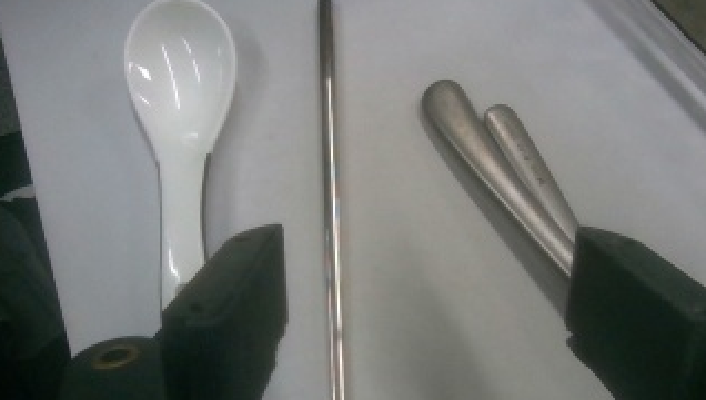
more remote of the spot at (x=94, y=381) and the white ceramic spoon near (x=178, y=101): the white ceramic spoon near (x=178, y=101)
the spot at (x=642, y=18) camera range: 20.3 cm
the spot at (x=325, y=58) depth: 20.4 cm
